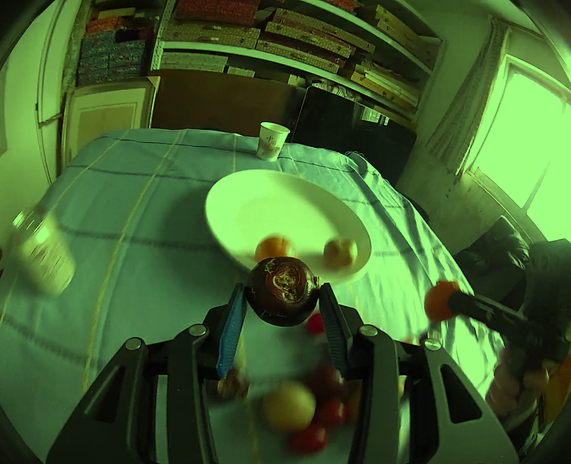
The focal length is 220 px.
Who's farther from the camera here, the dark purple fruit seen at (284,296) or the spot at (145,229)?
spot at (145,229)

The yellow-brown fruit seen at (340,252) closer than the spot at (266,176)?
Yes

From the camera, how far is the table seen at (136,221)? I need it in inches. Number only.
10.3

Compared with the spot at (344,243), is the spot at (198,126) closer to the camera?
No

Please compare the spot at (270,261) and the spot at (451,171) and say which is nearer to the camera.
spot at (270,261)

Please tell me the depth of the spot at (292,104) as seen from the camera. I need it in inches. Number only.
46.0

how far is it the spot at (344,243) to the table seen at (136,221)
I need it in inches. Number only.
11.5

